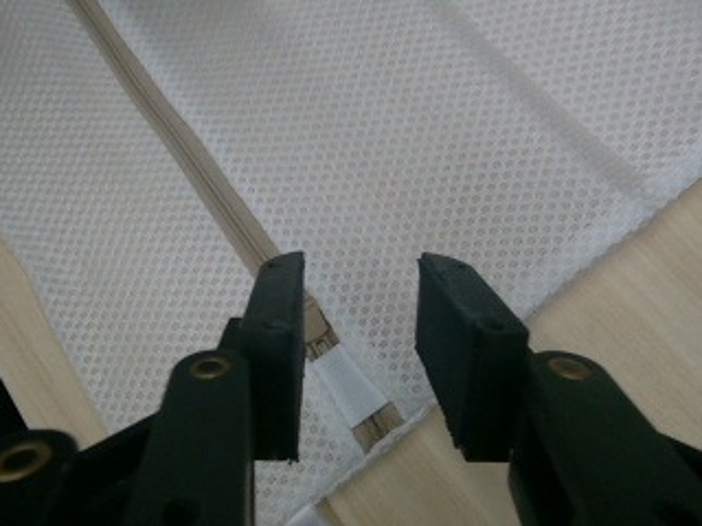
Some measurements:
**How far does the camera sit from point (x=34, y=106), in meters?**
It's 0.190m away.

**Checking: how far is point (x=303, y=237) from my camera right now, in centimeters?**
17.0cm from the camera.

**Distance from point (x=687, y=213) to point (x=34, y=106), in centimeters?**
Just about 25.1cm.

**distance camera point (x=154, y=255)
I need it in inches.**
It's roughly 6.8in from the lens.

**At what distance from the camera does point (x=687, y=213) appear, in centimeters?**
Roughly 16.6cm from the viewpoint.

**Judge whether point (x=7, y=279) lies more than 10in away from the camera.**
no

